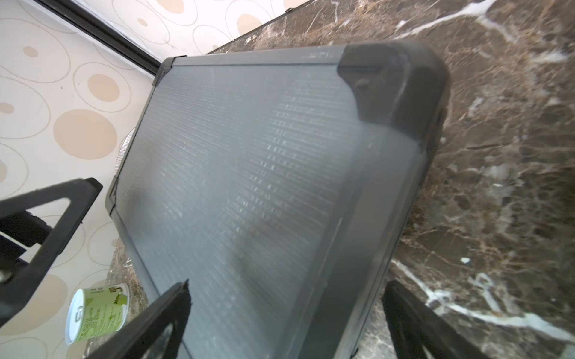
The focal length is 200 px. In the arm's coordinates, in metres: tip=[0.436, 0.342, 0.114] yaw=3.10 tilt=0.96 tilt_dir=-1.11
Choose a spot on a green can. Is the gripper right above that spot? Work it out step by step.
Green can: at (96, 310)
Where the gripper would land: (287, 293)
Offset right in the image ≈ -0.413 m
Offset up in the image ≈ -0.068 m
Image right, in the arm's axes = (cos(yaw), sin(yaw)) = (cos(3.10), sin(3.10)) = (-0.999, 0.042)
Image up, in the arm's axes = (-sin(yaw), cos(yaw)) = (-0.042, -0.999)
Move = offset right × image right + offset up × image up = -0.413 × (-0.999, 0.042) + (-0.068) × (-0.042, -0.999) = (0.415, 0.051) m
Goal = tip + move = (0.436, 0.342) + (0.415, 0.051) = (0.851, 0.393) m
Length of the move = √(0.415² + 0.051²) = 0.418 m
Lined up (within 0.02 m)? 0.418 ≥ 0.02, so no
